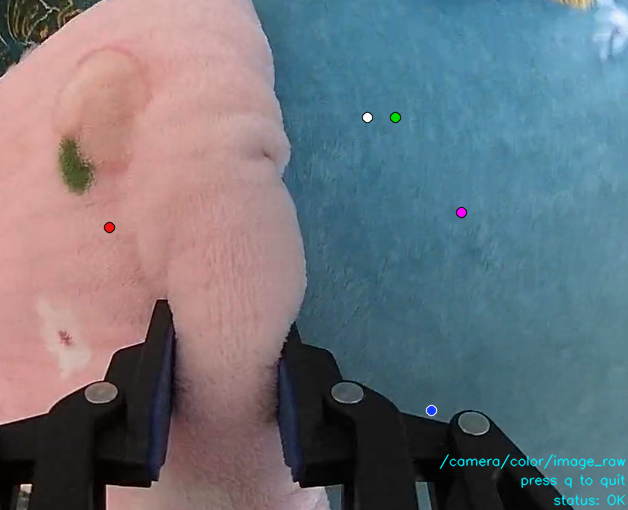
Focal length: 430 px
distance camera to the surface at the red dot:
119mm
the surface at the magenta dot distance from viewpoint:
156mm
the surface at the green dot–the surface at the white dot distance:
12mm
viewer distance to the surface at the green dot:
162mm
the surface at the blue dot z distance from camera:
159mm
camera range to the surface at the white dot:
166mm
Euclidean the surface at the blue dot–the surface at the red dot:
137mm
